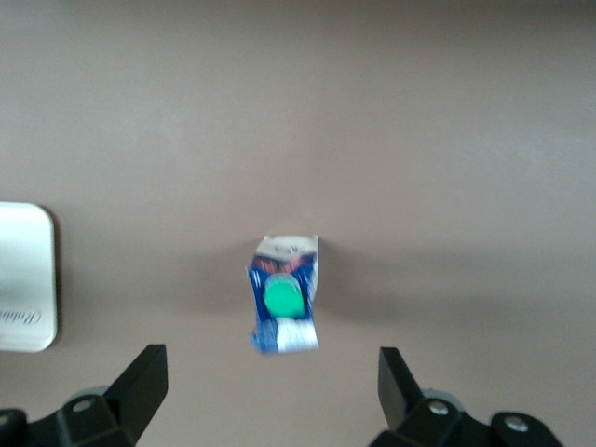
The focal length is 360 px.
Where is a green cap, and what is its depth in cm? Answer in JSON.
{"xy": [284, 302], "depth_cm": 30.6}
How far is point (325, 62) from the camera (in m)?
0.46
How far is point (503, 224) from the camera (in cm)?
47.5
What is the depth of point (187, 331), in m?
0.52
